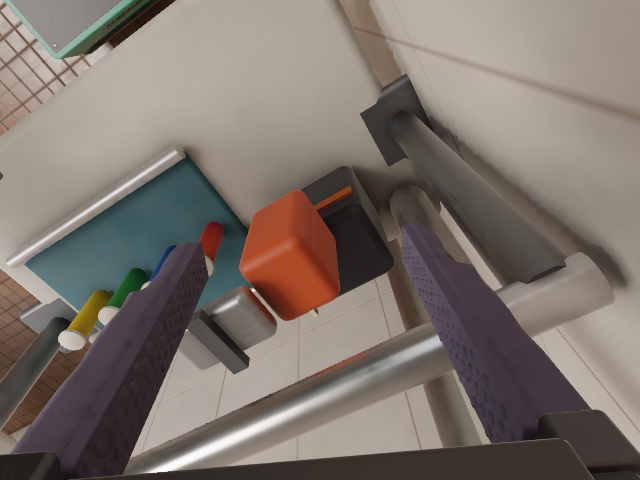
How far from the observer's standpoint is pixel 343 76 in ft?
1.564

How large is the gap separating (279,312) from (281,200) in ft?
0.343

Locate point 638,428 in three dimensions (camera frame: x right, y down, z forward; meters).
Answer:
(0.245, 0.145, 0.312)

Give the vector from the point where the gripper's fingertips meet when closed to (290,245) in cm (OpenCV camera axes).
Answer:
(-1.5, -0.1, 13.6)

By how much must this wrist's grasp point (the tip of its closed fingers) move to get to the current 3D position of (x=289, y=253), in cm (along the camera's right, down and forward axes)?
(-1.6, 0.6, 13.9)

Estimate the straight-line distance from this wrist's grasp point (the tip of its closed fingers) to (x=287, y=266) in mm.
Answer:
146

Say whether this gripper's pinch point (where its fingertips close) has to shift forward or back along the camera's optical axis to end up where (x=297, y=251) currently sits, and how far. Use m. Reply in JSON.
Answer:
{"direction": "forward", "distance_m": 0.138}

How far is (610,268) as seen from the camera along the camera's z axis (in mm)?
202

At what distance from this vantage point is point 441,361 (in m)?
0.203

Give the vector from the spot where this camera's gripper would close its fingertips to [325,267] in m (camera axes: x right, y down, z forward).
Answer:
(0.011, 0.017, 0.157)

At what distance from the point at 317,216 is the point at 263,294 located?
0.096 meters

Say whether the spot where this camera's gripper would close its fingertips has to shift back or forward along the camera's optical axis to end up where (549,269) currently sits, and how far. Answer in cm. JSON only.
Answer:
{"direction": "forward", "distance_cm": 2.6}

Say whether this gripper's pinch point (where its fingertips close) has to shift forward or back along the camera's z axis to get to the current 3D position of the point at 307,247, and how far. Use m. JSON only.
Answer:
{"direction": "forward", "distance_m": 0.142}

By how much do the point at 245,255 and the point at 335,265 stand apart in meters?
0.081

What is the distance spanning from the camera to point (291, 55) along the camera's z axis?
1.521 feet

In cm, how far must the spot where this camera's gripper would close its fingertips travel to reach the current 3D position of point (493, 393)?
9.7

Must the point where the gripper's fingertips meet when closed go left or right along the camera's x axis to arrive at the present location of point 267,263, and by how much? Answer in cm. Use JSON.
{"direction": "left", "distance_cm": 3.3}

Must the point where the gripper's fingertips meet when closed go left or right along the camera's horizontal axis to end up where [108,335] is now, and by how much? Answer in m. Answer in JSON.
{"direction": "left", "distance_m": 0.050}

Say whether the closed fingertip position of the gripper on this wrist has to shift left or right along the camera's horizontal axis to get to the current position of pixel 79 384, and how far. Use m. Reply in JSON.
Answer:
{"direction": "left", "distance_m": 0.047}

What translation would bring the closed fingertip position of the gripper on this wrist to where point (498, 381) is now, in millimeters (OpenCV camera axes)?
(44, 25, -84)
